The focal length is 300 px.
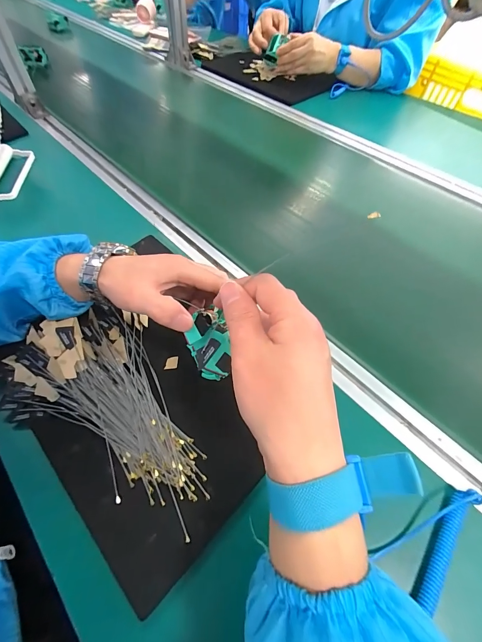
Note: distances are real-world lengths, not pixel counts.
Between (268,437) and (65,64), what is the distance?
1284 millimetres

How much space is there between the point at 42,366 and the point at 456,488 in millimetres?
412

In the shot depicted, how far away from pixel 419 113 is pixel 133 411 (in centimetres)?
90.1

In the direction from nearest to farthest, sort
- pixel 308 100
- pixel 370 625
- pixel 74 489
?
1. pixel 370 625
2. pixel 74 489
3. pixel 308 100

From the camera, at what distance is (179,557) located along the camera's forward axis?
0.253m

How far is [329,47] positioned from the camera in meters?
0.672

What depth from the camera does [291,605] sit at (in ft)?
0.515

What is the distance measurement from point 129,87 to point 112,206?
553mm

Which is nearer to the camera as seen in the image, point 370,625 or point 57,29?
point 370,625

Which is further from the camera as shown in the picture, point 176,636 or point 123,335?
point 123,335

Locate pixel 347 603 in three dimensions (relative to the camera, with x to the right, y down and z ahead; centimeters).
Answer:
(4.4, 12.2, 14.7)

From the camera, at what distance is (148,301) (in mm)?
244

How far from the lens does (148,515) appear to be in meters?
0.265

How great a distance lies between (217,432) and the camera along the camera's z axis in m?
0.318

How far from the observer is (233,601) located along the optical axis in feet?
0.818

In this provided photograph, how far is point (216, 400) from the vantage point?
1.085 ft

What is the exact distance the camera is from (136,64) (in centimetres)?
83.9

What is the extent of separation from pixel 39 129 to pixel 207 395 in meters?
0.699

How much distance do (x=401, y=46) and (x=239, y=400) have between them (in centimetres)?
97.2

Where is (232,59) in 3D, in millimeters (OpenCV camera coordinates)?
(-34, -794, 833)

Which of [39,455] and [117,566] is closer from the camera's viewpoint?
[117,566]

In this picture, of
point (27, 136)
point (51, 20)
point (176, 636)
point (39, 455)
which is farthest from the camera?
point (51, 20)

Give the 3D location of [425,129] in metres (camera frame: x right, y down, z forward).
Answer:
(0.426, -0.460, 0.699)
